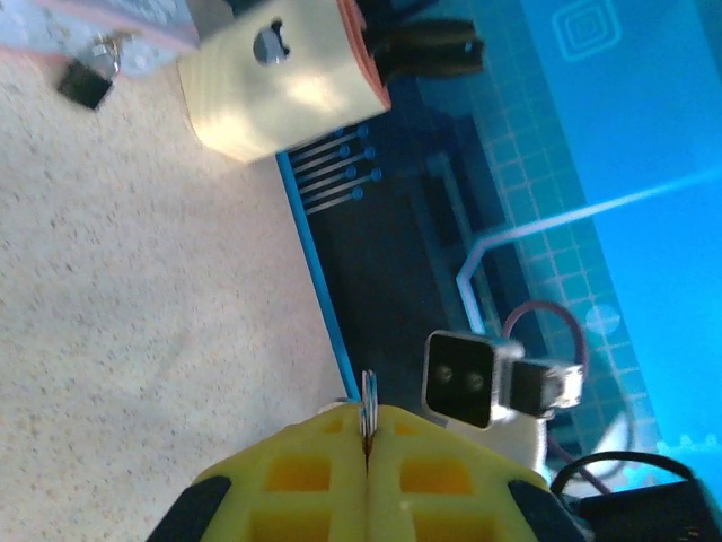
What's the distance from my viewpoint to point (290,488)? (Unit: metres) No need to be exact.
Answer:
0.07m
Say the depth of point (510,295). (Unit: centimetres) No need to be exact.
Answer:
65cm
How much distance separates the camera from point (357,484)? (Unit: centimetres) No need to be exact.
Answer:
6cm
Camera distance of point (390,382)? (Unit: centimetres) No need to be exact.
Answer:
71cm
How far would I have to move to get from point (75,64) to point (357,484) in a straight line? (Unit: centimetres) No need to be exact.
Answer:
39cm
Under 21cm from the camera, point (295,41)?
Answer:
No
